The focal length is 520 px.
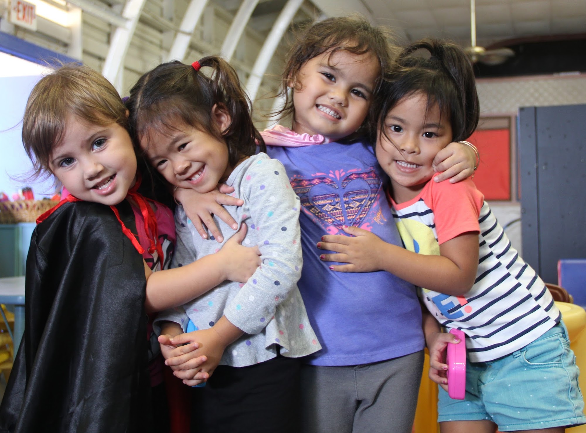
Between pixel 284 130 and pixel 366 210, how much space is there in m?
0.32

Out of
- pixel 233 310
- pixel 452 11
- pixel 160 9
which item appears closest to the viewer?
pixel 233 310

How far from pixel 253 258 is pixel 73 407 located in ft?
1.49

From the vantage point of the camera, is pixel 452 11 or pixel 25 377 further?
pixel 452 11

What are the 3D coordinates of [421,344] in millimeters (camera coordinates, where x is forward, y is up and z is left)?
(1265, -310, -311)

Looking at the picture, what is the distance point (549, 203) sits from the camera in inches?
146

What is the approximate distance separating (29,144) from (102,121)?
0.16 metres

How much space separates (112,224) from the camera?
3.60ft

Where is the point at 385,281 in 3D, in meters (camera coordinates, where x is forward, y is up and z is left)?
(1.24, -0.15, -0.22)

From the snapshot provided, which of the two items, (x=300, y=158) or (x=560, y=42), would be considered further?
(x=560, y=42)

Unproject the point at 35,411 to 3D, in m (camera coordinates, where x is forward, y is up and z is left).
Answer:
(1.00, -0.37, 0.49)

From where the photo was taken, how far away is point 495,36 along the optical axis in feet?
26.5

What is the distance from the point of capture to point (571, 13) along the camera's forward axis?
277 inches

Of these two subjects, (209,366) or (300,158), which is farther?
(300,158)

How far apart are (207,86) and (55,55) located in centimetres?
249

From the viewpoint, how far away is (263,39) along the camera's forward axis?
6133 mm

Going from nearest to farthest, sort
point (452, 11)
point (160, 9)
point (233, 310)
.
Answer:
point (233, 310)
point (160, 9)
point (452, 11)

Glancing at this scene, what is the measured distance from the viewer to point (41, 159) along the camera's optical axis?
3.56ft

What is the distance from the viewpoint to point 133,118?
1183 millimetres

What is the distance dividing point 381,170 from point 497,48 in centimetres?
748

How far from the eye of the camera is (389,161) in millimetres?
1311

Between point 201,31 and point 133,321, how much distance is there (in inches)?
171

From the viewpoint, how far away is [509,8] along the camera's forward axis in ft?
22.5
